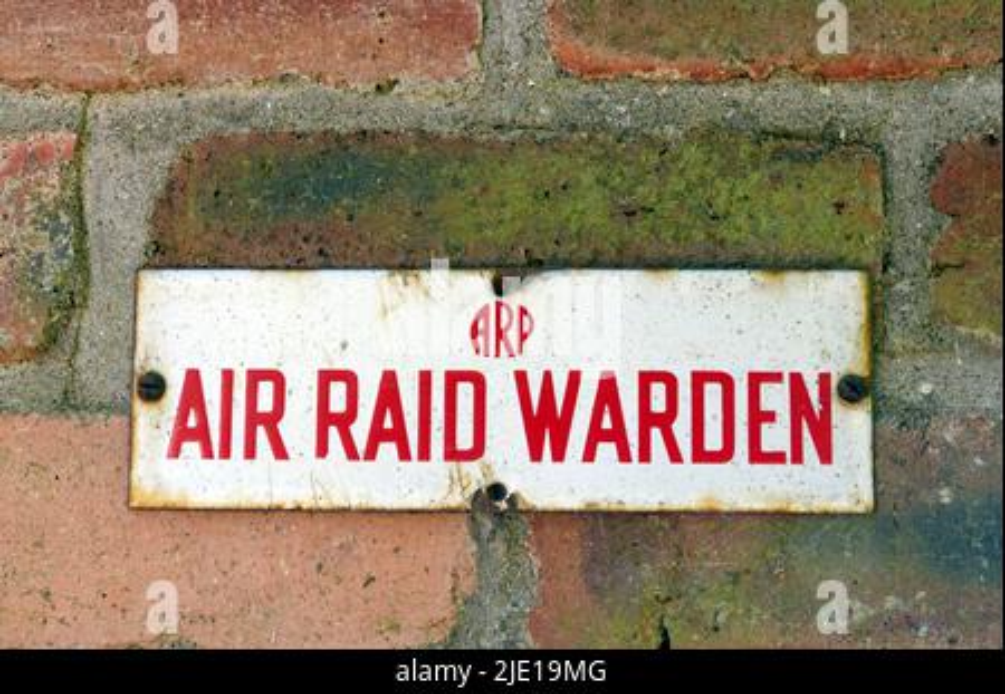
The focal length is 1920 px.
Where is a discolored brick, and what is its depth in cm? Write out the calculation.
Pixel: (519, 199)
Edge pixels: (157, 206), (881, 199)
Apparent size = √((881 − 157)² + (206 − 199)²) = 724 px
Actual size ≈ 21.8 cm
Depth = focal length × actual size ÷ apparent size = 1920 × 21.8 ÷ 724 = 57.8 cm
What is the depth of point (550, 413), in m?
0.568
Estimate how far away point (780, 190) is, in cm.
57.6
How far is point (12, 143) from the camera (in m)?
0.589
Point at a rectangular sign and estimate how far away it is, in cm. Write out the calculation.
Pixel: (505, 389)
Edge pixels: (137, 389), (867, 396)
Apparent size = √((867 − 137)² + (396 − 389)²) = 730 px
Actual size ≈ 21.7 cm
Depth = focal length × actual size ÷ apparent size = 1920 × 21.7 ÷ 730 = 57.1 cm
